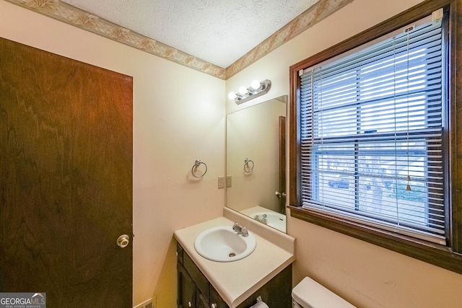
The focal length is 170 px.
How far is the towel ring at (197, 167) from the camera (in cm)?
158.1
